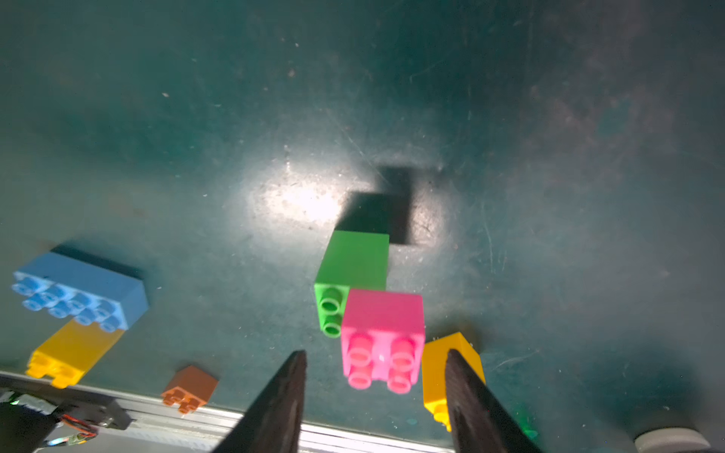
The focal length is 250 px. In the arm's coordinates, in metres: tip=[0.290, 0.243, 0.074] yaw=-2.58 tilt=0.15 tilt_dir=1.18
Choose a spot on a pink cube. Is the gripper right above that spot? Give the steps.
Pink cube: at (382, 337)
Spot straight below the gripper: (370, 359)
Error right in the picture ≈ 0.004 m
Error up in the picture ≈ 0.008 m
Picture right, in the arm's axes = (cos(yaw), sin(yaw)) = (cos(-2.58), sin(-2.58)) = (-0.846, -0.533)
Picture up, in the arm's axes = (-sin(yaw), cos(yaw)) = (0.533, -0.846)
Move = error right × picture right + error up × picture up = 0.004 × (-0.846, -0.533) + 0.008 × (0.533, -0.846) = (0.001, -0.009) m
Goal = tip + move = (0.290, 0.243) + (0.001, -0.009) = (0.291, 0.234) m
Distance to move = √(0.001² + (-0.009)²) = 0.009 m
Lined up (within 0.02 m)? 0.009 < 0.02, so yes
